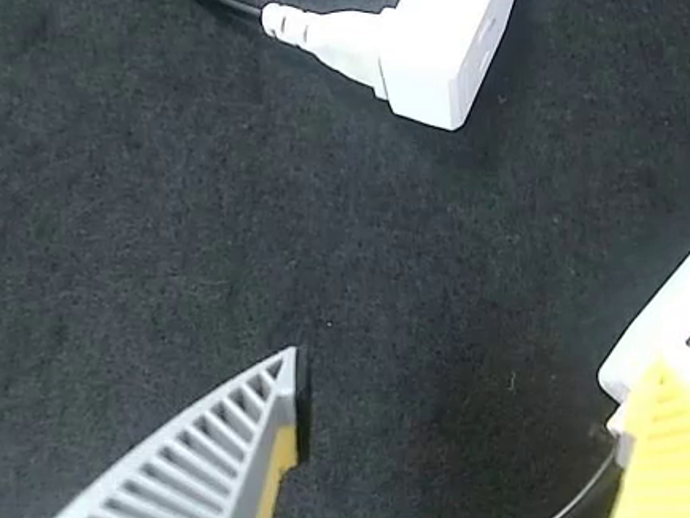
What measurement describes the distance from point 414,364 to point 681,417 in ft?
0.240

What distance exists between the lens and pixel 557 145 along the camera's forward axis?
7.51 inches

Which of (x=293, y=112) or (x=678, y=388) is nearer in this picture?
(x=678, y=388)

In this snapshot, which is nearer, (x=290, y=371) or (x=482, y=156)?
(x=290, y=371)

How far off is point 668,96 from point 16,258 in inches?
6.96

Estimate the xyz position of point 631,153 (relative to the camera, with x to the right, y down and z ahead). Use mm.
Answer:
(75, -28, 189)

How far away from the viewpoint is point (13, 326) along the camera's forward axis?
0.185 metres

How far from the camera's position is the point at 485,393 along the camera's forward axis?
175mm

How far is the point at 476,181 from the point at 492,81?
2.9cm

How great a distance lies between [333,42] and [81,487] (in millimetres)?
125

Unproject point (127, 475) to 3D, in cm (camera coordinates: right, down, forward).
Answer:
(-2.9, 2.9, 9.6)

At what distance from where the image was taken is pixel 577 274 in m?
0.182

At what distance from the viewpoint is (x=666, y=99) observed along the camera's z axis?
19.3cm

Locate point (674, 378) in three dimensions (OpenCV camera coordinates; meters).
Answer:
(0.056, 0.020, 0.123)

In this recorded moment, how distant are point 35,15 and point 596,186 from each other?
163 mm

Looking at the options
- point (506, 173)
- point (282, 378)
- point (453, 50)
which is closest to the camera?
point (282, 378)

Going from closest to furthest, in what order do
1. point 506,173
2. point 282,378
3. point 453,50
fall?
point 282,378 < point 453,50 < point 506,173

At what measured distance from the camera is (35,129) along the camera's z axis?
0.198m

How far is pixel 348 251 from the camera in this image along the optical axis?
0.609ft

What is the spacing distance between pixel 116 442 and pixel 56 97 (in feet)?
0.315

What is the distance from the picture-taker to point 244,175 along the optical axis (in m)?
0.192

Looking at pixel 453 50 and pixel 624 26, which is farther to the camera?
pixel 624 26

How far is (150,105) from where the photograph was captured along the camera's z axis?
0.652ft
